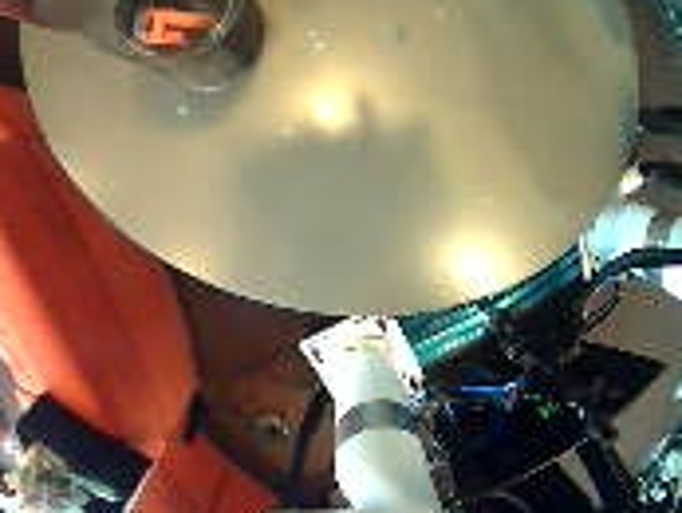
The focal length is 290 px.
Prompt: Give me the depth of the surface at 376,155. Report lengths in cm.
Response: 29.3

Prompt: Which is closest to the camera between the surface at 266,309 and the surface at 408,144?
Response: surface at 408,144

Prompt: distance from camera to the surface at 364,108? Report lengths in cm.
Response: 28.0

